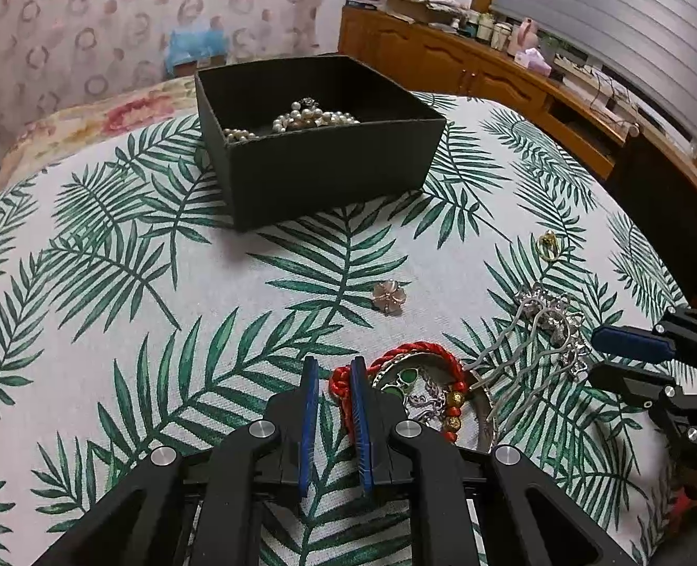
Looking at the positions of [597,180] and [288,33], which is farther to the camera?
[288,33]

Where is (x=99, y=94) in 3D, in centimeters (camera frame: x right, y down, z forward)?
(-143.6, -111.5, 120.5)

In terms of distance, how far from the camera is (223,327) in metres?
0.14

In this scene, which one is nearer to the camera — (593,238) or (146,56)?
(593,238)

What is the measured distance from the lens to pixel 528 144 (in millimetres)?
314

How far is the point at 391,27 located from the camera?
139.5 centimetres

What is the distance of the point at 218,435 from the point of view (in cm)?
10.8

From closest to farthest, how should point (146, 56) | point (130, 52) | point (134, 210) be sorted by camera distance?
point (134, 210)
point (130, 52)
point (146, 56)

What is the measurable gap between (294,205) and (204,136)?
0.338 feet

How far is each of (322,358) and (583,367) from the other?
0.506ft

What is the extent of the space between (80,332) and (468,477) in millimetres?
172

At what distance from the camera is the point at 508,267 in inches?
7.29

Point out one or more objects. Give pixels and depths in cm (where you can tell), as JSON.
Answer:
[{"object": "wooden sideboard", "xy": [493, 73], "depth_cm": 108.1}, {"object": "pink flower brooch", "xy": [389, 296], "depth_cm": 15.5}, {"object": "silver hair comb", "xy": [540, 329], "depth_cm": 16.1}, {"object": "leaf-print cloth", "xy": [126, 298], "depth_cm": 13.3}, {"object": "gold ring", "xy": [548, 246]}, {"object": "red cord bracelet", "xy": [450, 358]}]

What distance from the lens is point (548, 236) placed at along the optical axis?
0.675 ft

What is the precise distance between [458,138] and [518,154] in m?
0.08

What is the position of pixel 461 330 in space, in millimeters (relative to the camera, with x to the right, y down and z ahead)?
(57, 24, 153)

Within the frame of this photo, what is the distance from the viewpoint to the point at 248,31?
1449 mm

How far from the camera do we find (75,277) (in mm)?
133
